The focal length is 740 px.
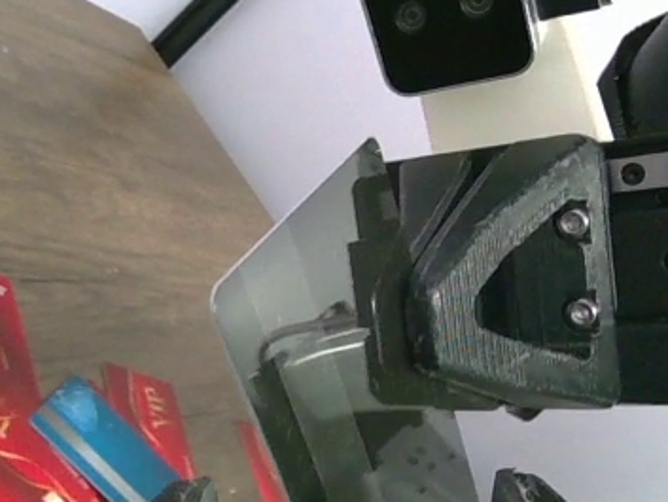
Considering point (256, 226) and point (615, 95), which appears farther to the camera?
point (256, 226)

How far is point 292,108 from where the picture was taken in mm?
897

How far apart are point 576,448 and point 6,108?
61.0cm

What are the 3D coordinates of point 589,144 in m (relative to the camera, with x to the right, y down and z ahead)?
(0.060, -0.025, 0.173)

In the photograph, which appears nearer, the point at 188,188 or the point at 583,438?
the point at 188,188

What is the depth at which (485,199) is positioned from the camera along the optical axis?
0.157 m

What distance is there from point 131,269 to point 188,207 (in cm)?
15.9

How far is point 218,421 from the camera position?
478mm

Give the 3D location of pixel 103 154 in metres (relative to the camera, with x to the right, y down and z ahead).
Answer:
(-0.187, -0.078, 0.605)

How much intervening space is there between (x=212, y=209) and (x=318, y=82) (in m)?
0.258

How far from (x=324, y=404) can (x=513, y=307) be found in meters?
0.092

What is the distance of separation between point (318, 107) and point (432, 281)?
30.56 inches

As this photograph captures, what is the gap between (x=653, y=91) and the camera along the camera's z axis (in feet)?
0.802

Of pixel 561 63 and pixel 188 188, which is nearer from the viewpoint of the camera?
pixel 561 63

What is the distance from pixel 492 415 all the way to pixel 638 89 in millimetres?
586

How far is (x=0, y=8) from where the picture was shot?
642 millimetres

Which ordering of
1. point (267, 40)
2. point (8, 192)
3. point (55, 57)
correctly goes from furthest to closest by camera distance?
point (267, 40) > point (55, 57) > point (8, 192)

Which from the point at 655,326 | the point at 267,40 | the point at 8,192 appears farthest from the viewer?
the point at 267,40

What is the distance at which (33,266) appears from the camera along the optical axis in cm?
43.5

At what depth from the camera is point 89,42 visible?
2.477ft

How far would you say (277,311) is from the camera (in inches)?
3.76

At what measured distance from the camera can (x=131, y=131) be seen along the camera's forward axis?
2.237ft

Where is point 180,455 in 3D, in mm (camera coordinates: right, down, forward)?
(-87, 116, 423)
